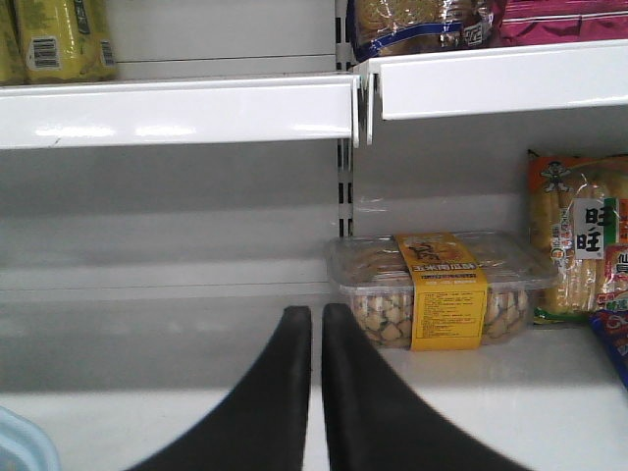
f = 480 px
Operator: The distance from the gripper fingertips to the yellow label near column 447, row 275 is what?
a. 273 mm b. 405 mm
Robot: b.
Operator: how far till the fingertips are even with the box near column 367, row 269
a. 225 mm b. 379 mm
Robot: b.
Operator: In order to align with the box near column 367, row 269, should the arm translate left or right?
a. left b. right
Robot: b.
